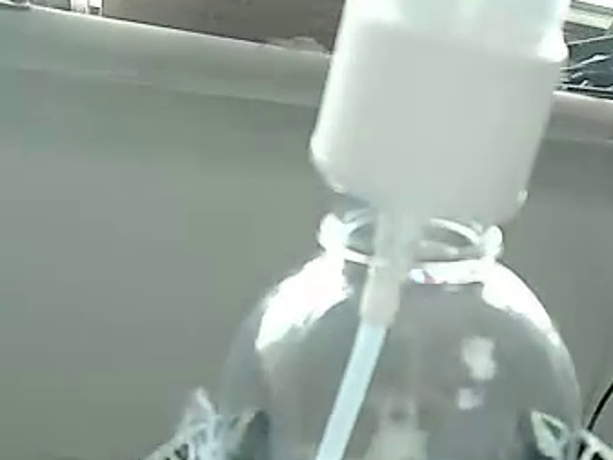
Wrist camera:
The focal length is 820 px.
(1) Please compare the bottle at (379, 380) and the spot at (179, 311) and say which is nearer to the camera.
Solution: the bottle at (379, 380)
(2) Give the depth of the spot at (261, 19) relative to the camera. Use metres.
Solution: 0.458 metres
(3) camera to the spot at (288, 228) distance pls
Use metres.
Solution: 0.486 metres
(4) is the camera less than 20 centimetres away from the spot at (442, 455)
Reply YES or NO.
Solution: YES
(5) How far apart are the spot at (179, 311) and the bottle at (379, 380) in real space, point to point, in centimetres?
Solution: 39.9 centimetres
